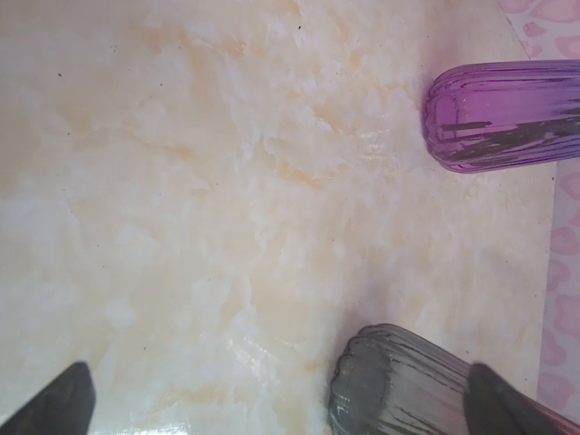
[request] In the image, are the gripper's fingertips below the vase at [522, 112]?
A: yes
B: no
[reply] A
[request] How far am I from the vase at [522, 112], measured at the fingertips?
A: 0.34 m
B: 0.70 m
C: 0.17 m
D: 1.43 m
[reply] A
